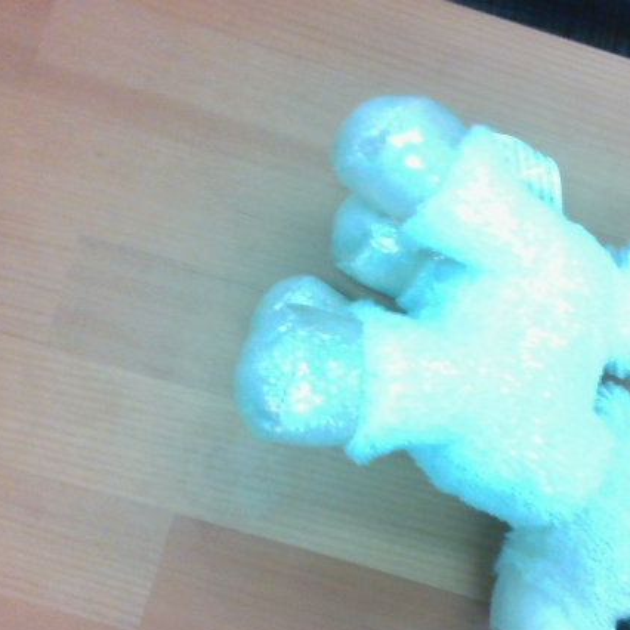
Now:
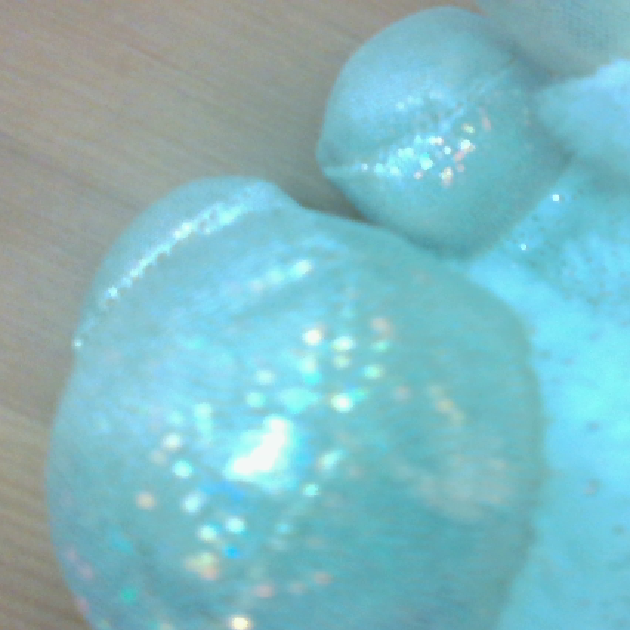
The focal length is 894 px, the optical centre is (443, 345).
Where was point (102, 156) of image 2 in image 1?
[234, 275]
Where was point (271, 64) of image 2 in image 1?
[309, 217]
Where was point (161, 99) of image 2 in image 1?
[259, 243]
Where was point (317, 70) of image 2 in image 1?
[332, 216]
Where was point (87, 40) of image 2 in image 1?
[219, 220]
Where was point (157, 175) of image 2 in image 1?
[262, 280]
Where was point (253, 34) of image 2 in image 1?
[298, 204]
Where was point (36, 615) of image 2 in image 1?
[236, 504]
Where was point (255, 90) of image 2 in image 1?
[303, 231]
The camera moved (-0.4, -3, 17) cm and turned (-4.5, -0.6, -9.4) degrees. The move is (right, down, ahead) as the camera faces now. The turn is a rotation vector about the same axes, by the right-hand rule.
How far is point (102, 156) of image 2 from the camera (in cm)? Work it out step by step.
In image 1: (234, 275)
Lens distortion: small
With the camera's turn undone = (234, 275) rotated by (4.5, 0.6, 9.4) degrees = (262, 171)
Parallax in x = 262 - 102 = 160 px
Pixels from centre = 262 - 443 = -181 px
Depth = (focal length * move right - pixels from centre * move ahead) / parallax = (894 * (-0.4) - (-181) * 17) / 160 = (-357.6 - (-3077)) / 160 = 2719.4 / 160 = 17.0 cm
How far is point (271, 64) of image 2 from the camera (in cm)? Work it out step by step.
In image 1: (309, 217)
Lens distortion: small
With the camera's turn undone = (309, 217) rotated by (4.5, 0.6, 9.4) degrees = (345, 125)
Parallax in x = 345 - 271 = 74 px
Pixels from centre = 345 - 443 = -98 px
Depth = (focal length * move right - pixels from centre * move ahead) / parallax = (894 * (-0.4) - (-98) * 17) / 74 = (-357.6 - (-1666)) / 74 = 1308.4 / 74 = 17.7 cm
